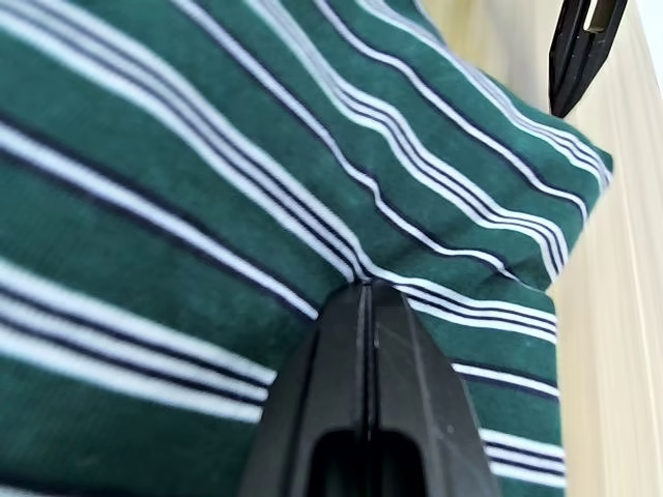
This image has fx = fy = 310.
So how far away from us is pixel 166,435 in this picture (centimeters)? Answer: 7.4 centimeters, roughly.
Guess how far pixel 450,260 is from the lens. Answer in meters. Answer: Maybe 0.106 meters.
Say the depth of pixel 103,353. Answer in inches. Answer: It's 2.8 inches away.
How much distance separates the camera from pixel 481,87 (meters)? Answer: It's roughly 0.122 meters from the lens.
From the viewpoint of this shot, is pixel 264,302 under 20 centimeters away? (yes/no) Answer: Yes
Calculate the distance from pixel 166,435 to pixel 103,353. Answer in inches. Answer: Just about 0.9 inches.
